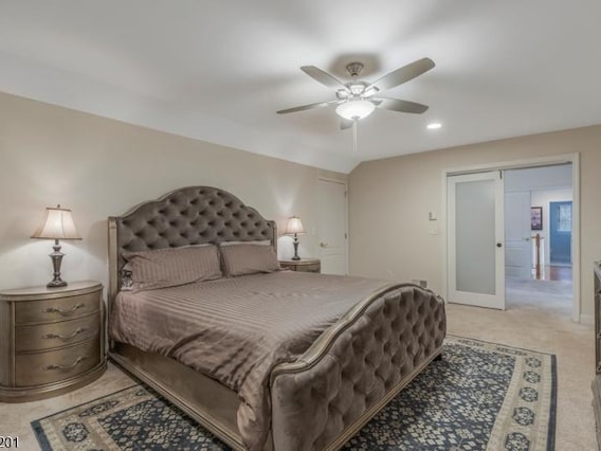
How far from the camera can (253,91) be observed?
116 inches

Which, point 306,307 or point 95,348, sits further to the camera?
point 95,348

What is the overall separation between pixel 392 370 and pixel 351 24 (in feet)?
7.17

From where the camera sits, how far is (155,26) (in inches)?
80.0

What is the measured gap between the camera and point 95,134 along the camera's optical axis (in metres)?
2.92

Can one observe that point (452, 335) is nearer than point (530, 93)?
No

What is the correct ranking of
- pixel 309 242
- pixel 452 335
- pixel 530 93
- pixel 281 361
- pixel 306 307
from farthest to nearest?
pixel 309 242, pixel 452 335, pixel 530 93, pixel 306 307, pixel 281 361

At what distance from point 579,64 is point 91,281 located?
4.30 meters

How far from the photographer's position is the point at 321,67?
8.17ft

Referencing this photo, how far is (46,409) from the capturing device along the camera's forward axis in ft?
6.91

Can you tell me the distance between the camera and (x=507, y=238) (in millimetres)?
7795

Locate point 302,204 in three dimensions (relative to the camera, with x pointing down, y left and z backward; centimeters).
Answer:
(-32, -3, -505)

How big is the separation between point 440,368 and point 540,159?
10.7 feet

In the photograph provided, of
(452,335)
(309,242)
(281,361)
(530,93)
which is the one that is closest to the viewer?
(281,361)

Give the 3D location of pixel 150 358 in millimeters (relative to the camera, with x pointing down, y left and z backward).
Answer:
(958, 1080, -2322)

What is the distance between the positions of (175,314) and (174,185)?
5.96ft

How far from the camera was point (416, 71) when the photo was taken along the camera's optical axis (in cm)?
202

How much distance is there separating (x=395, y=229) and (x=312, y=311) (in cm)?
397

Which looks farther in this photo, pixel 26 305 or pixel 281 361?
pixel 26 305

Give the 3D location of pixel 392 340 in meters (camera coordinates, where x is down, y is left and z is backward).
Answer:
(0.75, -0.60, -2.09)

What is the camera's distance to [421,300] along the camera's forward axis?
2547 millimetres

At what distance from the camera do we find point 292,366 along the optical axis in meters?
1.38

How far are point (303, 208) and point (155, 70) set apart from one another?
2940mm
